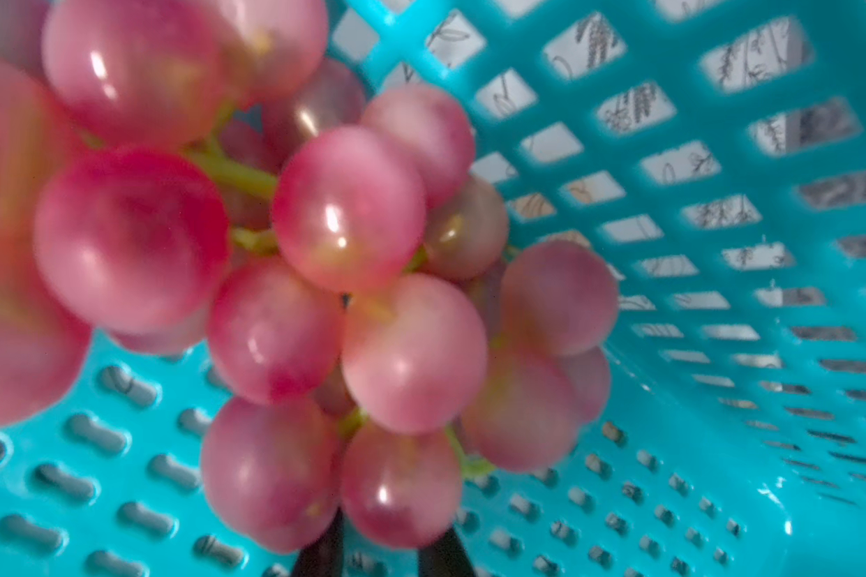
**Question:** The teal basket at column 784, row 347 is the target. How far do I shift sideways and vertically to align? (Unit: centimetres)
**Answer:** Translate 7.7 centimetres to the right and 3.4 centimetres up.

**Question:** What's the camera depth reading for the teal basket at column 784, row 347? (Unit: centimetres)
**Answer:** Estimated at 8.8 centimetres.

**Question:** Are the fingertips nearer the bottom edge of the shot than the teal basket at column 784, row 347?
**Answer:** Yes.

